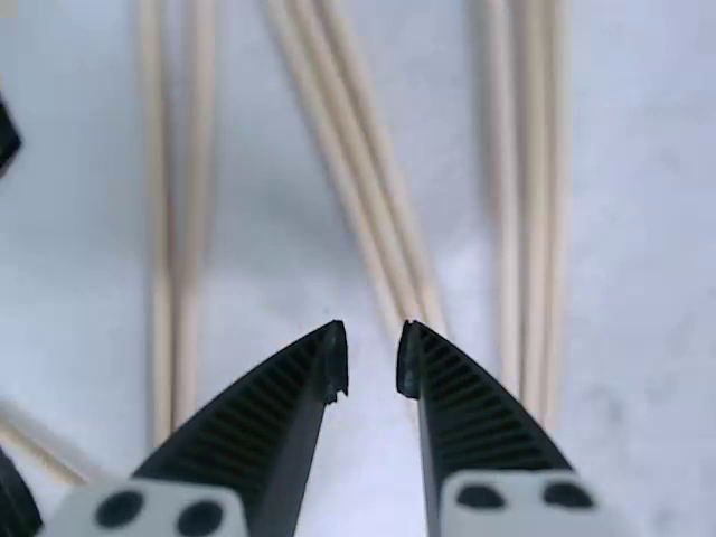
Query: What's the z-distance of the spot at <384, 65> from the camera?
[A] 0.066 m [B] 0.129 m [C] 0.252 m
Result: B
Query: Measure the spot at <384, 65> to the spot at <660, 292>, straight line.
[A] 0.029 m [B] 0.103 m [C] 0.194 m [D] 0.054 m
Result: B
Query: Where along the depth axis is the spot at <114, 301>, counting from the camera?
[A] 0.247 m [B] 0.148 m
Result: B
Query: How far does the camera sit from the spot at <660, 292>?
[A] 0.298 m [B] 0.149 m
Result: B
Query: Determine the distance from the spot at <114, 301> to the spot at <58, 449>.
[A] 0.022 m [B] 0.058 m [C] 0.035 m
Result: B
